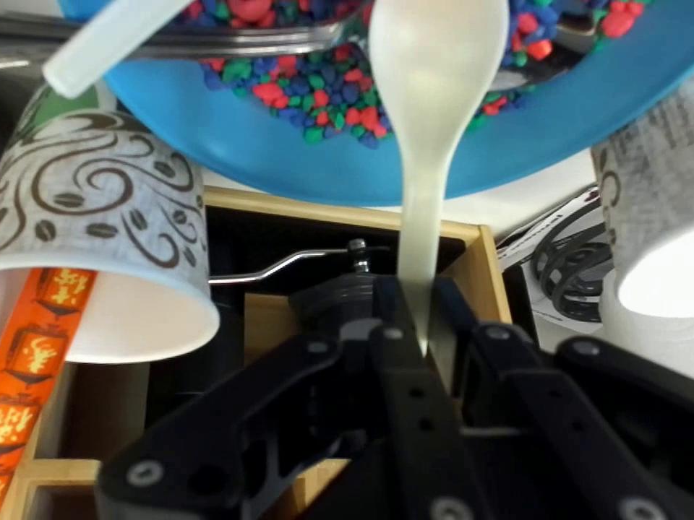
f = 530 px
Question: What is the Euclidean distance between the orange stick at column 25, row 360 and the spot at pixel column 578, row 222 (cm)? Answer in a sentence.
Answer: The Euclidean distance from the orange stick at column 25, row 360 to the spot at pixel column 578, row 222 measures 32.2 cm.

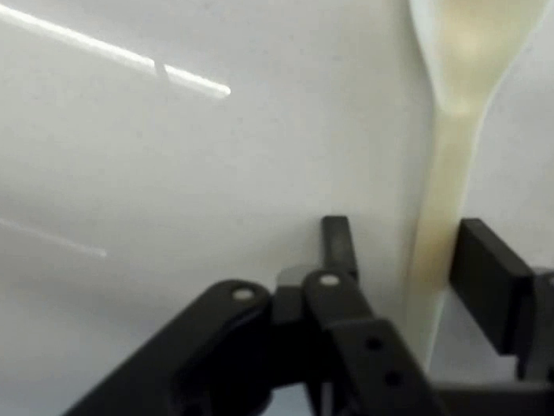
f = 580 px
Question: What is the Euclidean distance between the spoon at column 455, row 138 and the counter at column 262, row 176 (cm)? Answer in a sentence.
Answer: The Euclidean distance from the spoon at column 455, row 138 to the counter at column 262, row 176 measures 5.5 cm.

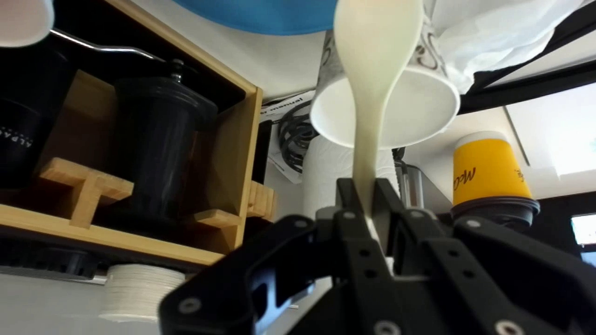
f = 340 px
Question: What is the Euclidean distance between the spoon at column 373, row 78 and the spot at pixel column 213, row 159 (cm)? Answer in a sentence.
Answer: The Euclidean distance from the spoon at column 373, row 78 to the spot at pixel column 213, row 159 measures 27.0 cm.

